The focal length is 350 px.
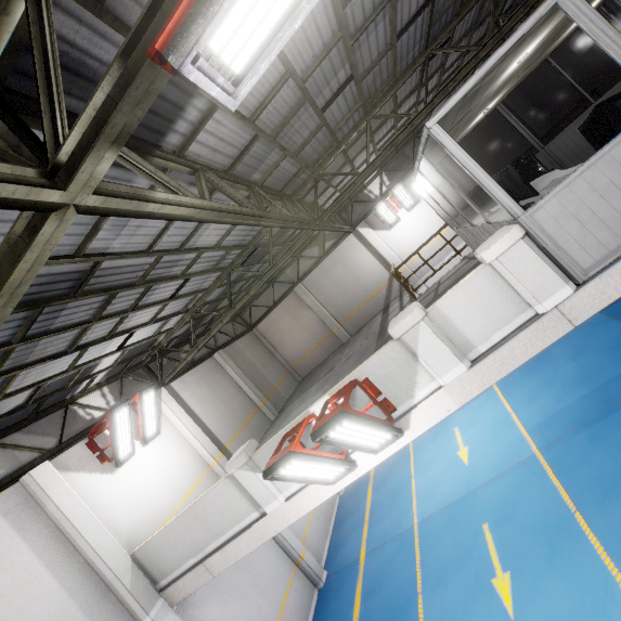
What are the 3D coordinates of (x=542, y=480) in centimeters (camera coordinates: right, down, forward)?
(531, 388, 815)

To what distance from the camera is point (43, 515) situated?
7366mm

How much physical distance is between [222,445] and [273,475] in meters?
7.84

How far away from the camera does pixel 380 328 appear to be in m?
13.3

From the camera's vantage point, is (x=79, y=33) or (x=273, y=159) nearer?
(x=79, y=33)

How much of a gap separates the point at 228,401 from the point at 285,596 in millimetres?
6342

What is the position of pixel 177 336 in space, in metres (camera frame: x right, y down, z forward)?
(-4.87, 0.93, 12.68)

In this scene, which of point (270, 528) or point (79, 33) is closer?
point (79, 33)

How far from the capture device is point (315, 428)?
478cm

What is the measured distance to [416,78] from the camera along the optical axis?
30.8 feet

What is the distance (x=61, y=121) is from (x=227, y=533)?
295 inches

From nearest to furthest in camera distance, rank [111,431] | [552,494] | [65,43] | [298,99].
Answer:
1. [65,43]
2. [298,99]
3. [552,494]
4. [111,431]

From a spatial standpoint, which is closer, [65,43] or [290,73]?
[65,43]

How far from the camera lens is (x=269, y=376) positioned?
17.2m

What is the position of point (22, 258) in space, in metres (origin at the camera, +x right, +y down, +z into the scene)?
(-2.02, -0.37, 2.40)

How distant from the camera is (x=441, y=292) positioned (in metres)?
10.6

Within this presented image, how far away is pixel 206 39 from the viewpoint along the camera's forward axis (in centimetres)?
170

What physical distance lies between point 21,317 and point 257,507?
5.17m

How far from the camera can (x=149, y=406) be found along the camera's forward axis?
9.95 metres

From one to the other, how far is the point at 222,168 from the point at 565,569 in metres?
9.22

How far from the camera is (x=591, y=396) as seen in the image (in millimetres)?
9006

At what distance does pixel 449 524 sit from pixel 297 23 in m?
10.8

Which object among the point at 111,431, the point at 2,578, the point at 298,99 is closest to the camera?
the point at 298,99
